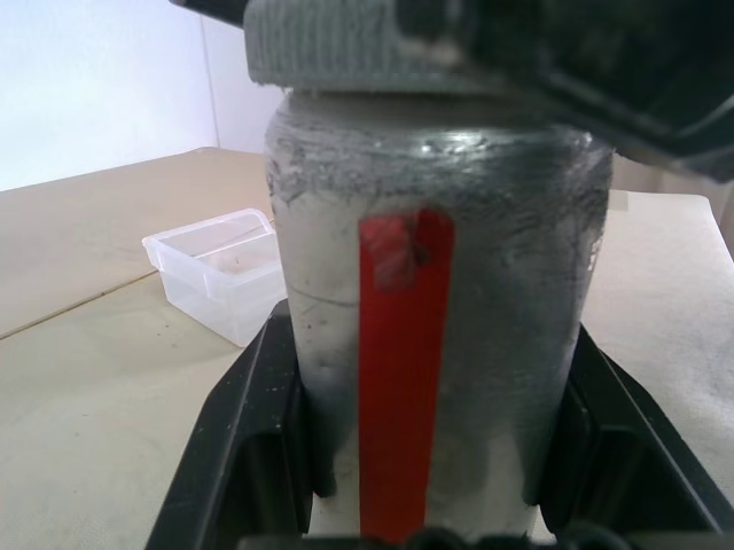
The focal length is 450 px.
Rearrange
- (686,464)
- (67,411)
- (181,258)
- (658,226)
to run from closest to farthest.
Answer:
1. (686,464)
2. (67,411)
3. (181,258)
4. (658,226)

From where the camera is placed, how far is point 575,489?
64 mm

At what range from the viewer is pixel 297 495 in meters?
0.064

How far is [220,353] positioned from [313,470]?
0.193m

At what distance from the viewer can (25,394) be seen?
0.215 meters

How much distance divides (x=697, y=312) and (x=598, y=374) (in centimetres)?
28.8

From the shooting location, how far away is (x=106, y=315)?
0.288 m

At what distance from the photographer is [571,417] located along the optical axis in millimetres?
64

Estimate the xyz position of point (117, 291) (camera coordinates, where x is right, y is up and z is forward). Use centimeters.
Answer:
(-18.0, -1.2, 31.9)

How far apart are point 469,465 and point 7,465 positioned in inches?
7.85

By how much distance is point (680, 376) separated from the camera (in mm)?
230

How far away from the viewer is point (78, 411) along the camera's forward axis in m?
0.204

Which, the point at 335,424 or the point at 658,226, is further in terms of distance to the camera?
the point at 658,226

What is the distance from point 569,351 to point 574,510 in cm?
2.5

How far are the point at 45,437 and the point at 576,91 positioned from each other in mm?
233

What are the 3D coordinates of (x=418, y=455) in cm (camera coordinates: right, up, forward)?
(0.7, -2.5, 6.2)

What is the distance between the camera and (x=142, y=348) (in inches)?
9.98

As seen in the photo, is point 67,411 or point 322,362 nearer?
point 322,362

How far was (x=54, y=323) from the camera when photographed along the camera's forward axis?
279 mm

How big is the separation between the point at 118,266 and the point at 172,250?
12.3cm

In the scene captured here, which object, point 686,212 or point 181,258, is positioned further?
point 686,212

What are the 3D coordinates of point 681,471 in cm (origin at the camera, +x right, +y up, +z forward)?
(4.0, -2.5, 5.7)

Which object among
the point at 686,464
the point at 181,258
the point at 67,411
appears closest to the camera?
the point at 686,464
